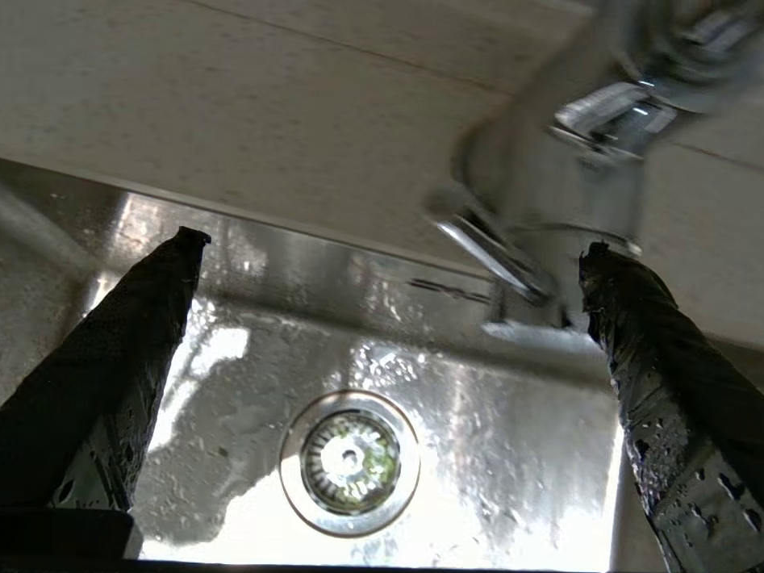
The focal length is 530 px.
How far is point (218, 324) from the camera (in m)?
0.45
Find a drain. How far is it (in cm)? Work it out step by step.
Pixel: (350, 465)
Endpoints: (349, 391), (349, 535)
Size in the image = 535 - 391 = 144 px
Physical size: about 11.9 cm
Distance from the camera = focal length * physical size / size in the image = 530 * 11.9 / 144 = 43.8 cm
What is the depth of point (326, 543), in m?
0.44
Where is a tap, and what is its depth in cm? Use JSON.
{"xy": [658, 63], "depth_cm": 14.2}
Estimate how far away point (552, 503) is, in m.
0.46
